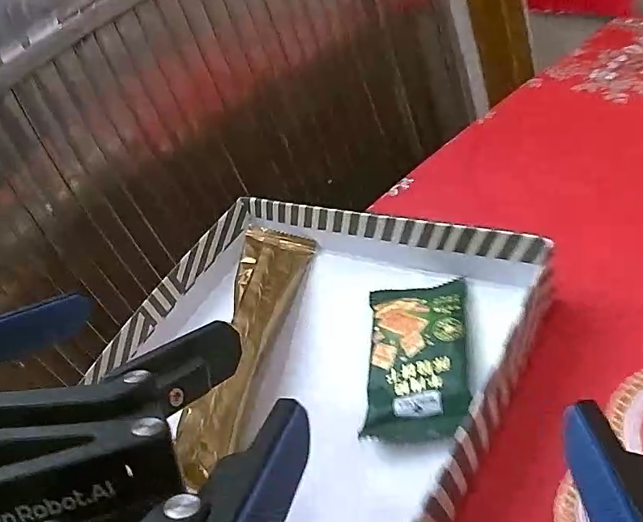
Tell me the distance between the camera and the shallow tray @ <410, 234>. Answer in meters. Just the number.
0.265

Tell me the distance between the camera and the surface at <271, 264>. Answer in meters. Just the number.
0.310

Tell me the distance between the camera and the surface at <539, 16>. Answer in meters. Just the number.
0.605

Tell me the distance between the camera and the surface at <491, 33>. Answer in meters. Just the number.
0.613

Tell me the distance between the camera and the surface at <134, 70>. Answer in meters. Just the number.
0.416

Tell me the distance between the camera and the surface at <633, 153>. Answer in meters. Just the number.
0.290

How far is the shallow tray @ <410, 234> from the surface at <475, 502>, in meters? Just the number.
0.143

